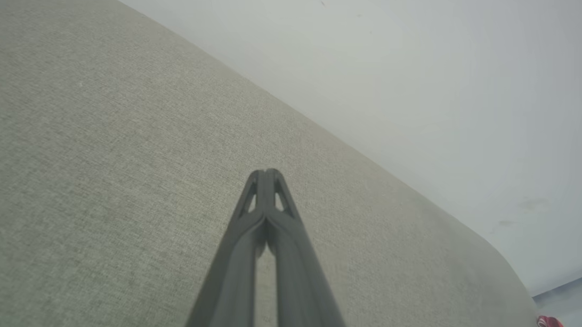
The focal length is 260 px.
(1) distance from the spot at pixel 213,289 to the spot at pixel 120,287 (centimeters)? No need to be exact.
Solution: 13 cm
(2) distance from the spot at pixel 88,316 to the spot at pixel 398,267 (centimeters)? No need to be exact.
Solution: 30 cm
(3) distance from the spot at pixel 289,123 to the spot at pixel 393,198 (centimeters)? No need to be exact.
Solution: 21 cm
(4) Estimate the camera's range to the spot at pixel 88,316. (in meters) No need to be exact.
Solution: 0.13 m
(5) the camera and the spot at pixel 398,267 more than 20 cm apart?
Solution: Yes
